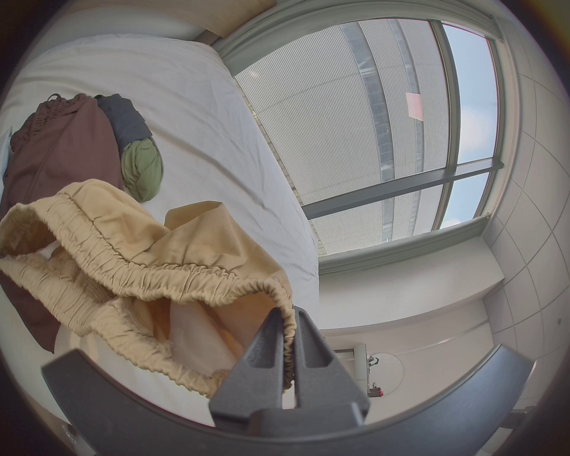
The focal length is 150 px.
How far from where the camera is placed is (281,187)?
104.6cm

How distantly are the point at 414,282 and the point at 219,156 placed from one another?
7.751 ft

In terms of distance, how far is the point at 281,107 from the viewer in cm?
94.3

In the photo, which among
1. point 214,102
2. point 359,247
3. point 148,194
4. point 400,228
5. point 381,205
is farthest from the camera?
point 359,247

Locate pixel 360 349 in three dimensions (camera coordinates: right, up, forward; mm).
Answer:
(1047, -1685, 1651)

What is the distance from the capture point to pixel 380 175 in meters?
1.270

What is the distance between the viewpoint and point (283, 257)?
0.806 meters

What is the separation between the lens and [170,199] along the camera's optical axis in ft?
1.018

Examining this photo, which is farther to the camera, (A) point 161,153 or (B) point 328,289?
(B) point 328,289

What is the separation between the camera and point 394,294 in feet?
5.192

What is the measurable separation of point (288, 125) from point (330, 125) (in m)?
0.327

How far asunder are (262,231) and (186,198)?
0.365 m

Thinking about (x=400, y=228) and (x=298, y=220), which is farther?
(x=400, y=228)

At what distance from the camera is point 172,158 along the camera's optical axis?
32.4 cm

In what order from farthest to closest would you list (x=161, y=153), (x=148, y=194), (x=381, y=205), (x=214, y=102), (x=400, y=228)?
(x=400, y=228), (x=381, y=205), (x=214, y=102), (x=161, y=153), (x=148, y=194)

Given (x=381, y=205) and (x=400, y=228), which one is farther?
(x=400, y=228)

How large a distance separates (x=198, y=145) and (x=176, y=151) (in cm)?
9.2

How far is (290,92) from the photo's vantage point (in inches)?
33.86

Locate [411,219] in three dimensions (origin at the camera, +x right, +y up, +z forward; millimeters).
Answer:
(1472, 94, 1471)

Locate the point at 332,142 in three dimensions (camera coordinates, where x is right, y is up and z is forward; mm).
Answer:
(384, 686, 1111)

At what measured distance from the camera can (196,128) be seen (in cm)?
40.8

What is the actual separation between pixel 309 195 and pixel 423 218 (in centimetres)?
140.7

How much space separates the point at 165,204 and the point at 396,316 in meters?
2.255
